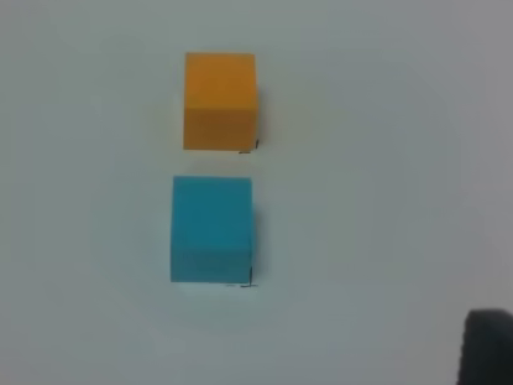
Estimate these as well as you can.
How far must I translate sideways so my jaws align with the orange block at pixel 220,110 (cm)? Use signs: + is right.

3.3

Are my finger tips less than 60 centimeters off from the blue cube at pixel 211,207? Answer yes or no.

Yes.

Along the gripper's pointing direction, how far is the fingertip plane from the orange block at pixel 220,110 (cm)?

28.9

